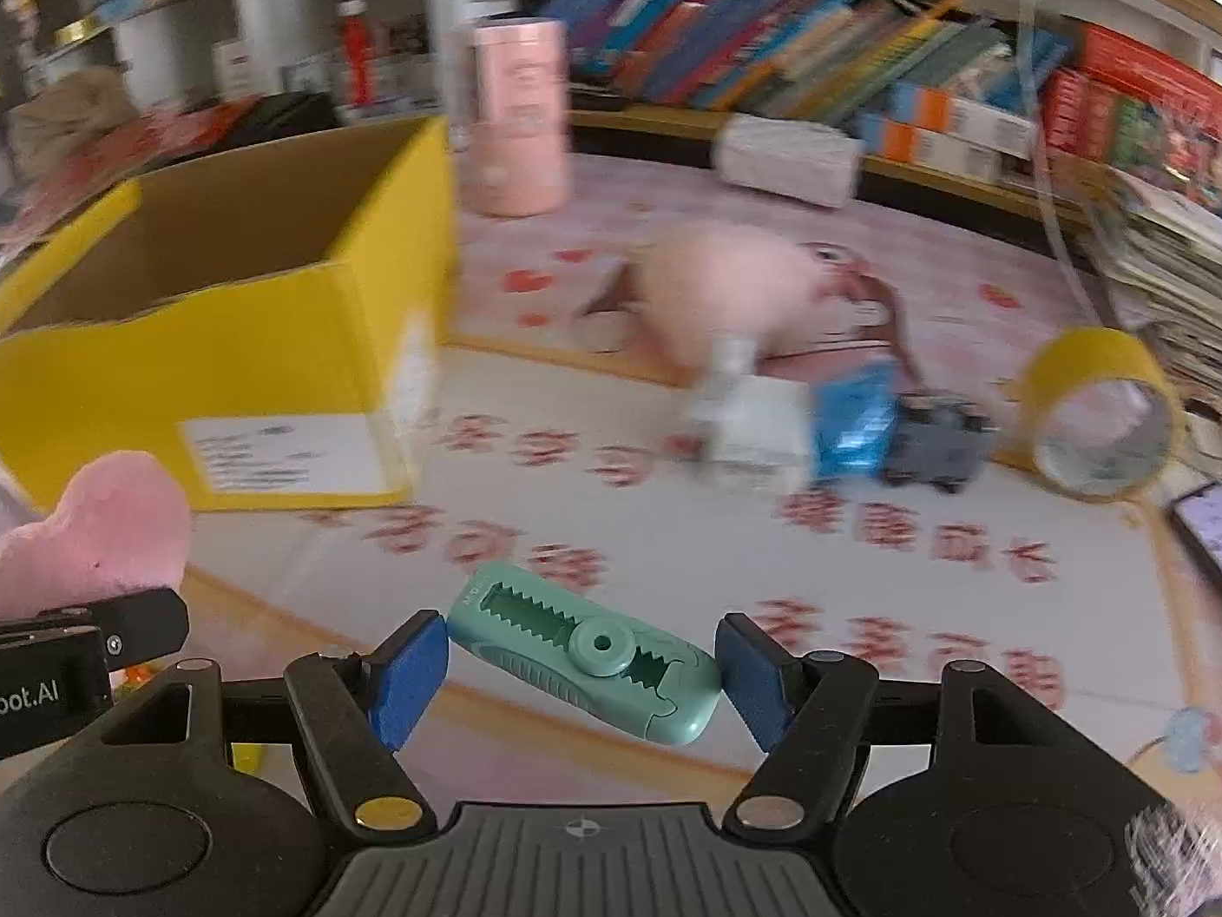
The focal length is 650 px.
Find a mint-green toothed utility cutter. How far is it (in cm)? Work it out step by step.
Location: (592, 649)
Endpoints: (564, 700), (605, 608)
Span in the image = √((605 − 564)² + (700 − 608)²) = 101 px
Physical span ≈ 2.2 cm
Distance = focal length × physical span ÷ span in the image = 650 × 2.2 ÷ 101 = 14.2 cm
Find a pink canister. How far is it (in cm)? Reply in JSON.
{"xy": [514, 121], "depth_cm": 43.5}
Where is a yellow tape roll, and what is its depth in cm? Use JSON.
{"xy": [1104, 414], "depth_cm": 30.7}
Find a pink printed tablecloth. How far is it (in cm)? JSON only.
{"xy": [775, 589], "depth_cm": 23.7}
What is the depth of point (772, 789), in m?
0.06
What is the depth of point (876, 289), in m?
0.41
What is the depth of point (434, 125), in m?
0.32
